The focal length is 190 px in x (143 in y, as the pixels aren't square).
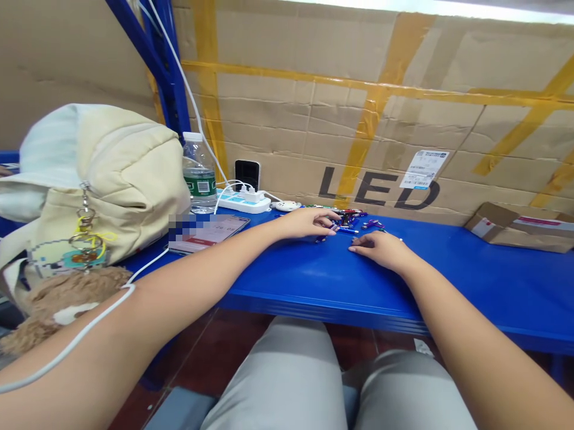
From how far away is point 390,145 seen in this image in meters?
0.444

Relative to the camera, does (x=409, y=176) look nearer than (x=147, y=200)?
No

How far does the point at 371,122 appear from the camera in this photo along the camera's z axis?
419mm

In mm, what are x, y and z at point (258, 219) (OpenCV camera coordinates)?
(-75, 17, 516)

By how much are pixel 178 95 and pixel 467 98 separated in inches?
24.44

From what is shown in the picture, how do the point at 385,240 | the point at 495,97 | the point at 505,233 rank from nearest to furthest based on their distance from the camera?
the point at 385,240
the point at 495,97
the point at 505,233

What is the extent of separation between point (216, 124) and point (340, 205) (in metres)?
0.436

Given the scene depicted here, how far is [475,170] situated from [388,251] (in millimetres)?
415

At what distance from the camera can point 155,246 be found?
0.330 meters

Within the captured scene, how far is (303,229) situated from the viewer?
1.049ft

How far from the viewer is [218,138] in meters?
0.512

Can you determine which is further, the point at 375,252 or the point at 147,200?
the point at 375,252

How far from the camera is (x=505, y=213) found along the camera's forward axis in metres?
0.417

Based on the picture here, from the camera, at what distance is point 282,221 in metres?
0.311

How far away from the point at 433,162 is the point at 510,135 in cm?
15.5

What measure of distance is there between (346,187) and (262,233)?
0.353 meters

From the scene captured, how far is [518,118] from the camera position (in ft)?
1.162

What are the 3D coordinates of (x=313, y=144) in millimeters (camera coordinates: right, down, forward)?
(70, -241, 482)

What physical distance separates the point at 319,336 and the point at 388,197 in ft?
1.712

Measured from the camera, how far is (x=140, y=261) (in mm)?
296

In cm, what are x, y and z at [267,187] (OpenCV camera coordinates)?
(-5.7, -11.1, 59.1)

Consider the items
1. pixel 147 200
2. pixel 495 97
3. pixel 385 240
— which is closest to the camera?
pixel 147 200

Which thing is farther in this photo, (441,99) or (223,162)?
(223,162)
